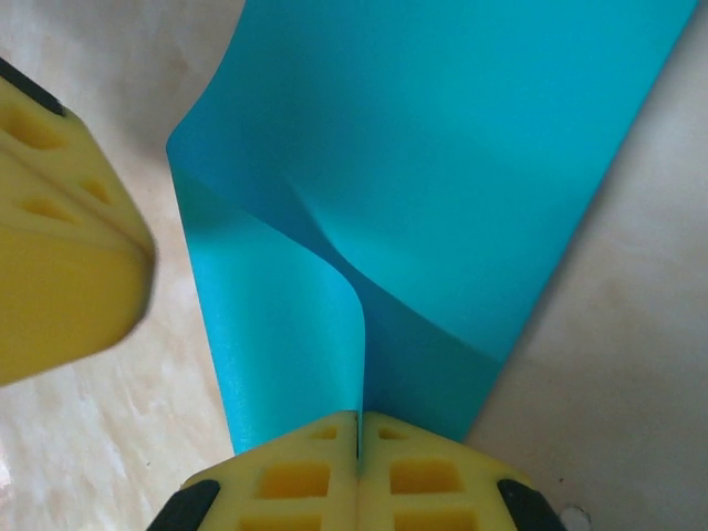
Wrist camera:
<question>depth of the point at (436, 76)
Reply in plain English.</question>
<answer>Measured from the camera, the point at (436, 76) is 3.2 inches away.</answer>
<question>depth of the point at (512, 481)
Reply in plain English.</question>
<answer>Measured from the camera, the point at (512, 481) is 2.5 inches away.</answer>
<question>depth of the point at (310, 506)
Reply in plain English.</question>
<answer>Measured from the camera, the point at (310, 506) is 2.3 inches away.</answer>
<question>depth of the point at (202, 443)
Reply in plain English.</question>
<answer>Measured from the camera, the point at (202, 443) is 4.9 inches away.</answer>
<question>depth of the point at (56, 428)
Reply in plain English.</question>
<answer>Measured from the camera, the point at (56, 428) is 6.7 inches away.</answer>
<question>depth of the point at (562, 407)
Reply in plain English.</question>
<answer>Measured from the camera, the point at (562, 407) is 2.9 inches away.</answer>
